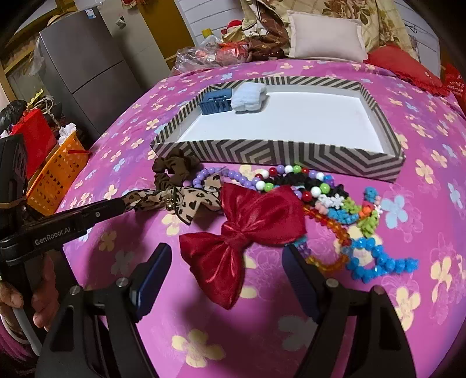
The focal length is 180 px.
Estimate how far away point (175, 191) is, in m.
0.186
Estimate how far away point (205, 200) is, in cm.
15.0
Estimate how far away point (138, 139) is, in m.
0.388
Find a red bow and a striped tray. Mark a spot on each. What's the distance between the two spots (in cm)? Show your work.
Red bow: at (271, 218), depth ≈ 13.0 cm
Striped tray: at (327, 158), depth ≈ 14.9 cm
Difference across the image ≈ 8.5 cm
Depth difference = 14.9 - 13.0 = 1.9 cm
Total distance = sqrt(difference across the image^2 + depth difference^2) = sqrt(8.5^2 + 1.9^2) = 8.7 cm
